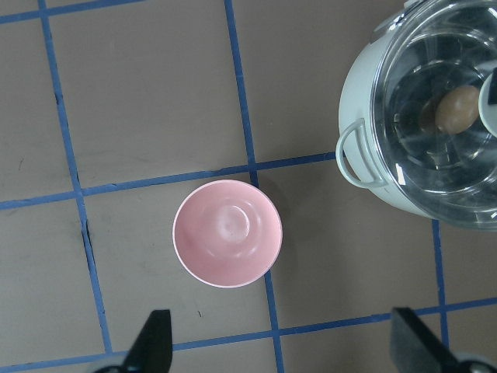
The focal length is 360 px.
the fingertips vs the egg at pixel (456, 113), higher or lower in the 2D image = lower
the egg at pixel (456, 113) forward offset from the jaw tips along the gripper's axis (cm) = 25.8
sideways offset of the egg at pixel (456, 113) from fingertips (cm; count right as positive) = 22.0
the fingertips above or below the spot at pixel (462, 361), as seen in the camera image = above
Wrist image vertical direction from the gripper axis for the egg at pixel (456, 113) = up
